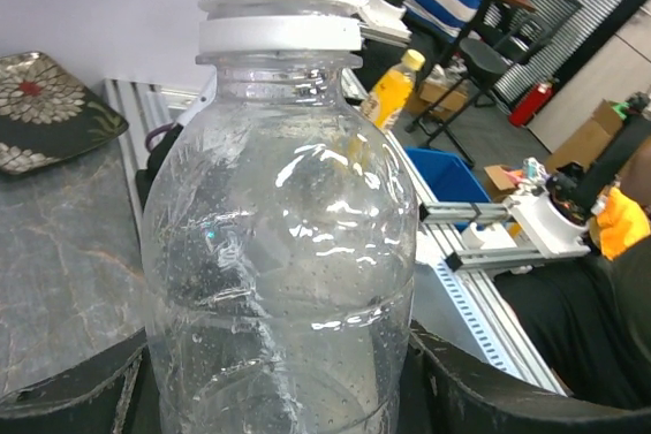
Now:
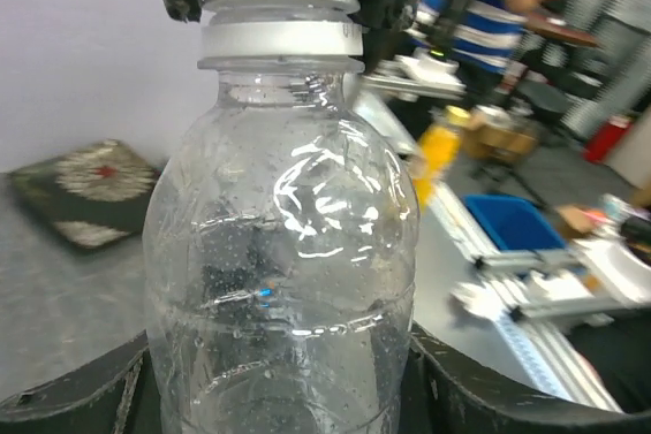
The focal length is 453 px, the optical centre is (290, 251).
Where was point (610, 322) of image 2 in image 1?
[528, 270]
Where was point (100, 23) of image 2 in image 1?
out of view
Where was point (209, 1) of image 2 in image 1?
moved
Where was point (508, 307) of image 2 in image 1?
[445, 254]
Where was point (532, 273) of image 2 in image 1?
[468, 223]
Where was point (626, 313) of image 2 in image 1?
[543, 262]
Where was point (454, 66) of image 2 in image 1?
[404, 11]
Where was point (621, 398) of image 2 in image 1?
[537, 341]
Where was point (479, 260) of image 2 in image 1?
[422, 208]
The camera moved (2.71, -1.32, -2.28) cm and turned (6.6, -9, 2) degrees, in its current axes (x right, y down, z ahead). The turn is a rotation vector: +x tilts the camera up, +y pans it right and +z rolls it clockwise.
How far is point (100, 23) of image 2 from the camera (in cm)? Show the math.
Same point in image 1: out of view, so can't triangulate
Estimated depth ~ 60.9 cm
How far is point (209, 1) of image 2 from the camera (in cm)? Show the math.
Same point in image 1: it moved, so can't triangulate
Estimated depth ~ 7.6 cm
